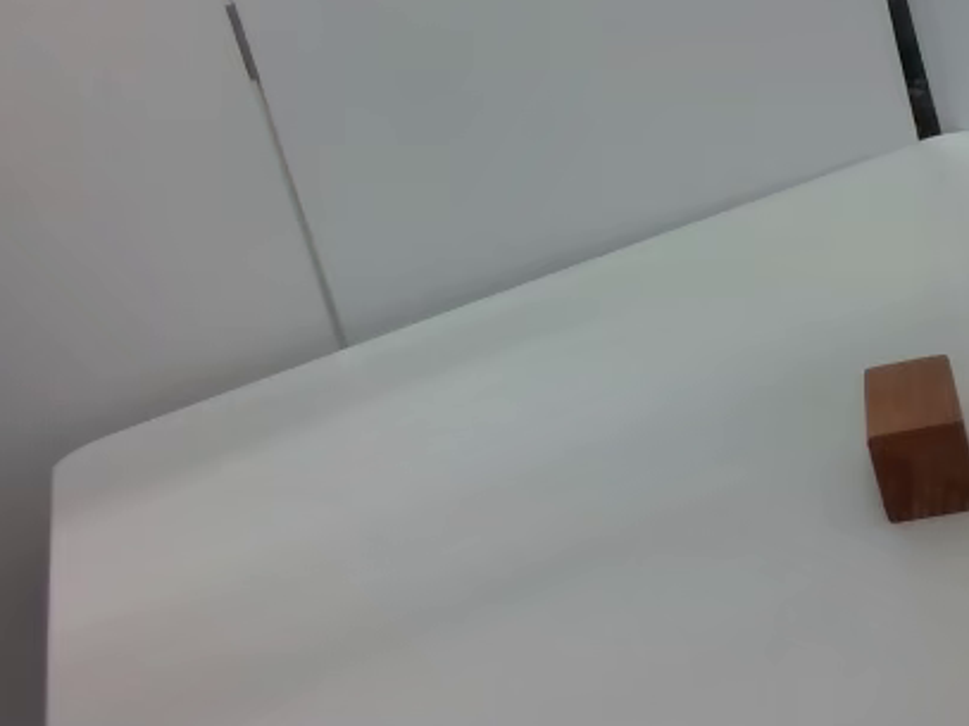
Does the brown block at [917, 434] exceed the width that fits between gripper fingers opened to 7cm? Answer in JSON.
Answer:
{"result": false}
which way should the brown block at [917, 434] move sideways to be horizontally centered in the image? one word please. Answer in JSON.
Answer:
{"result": "left"}
